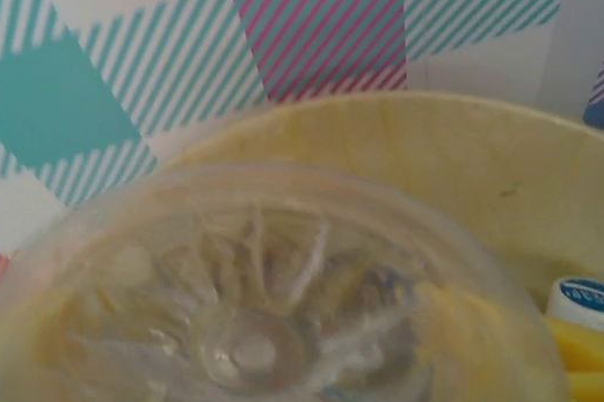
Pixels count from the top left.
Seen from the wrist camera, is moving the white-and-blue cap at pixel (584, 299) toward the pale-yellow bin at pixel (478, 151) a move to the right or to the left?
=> left
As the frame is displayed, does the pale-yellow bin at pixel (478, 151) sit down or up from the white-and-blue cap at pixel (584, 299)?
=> up
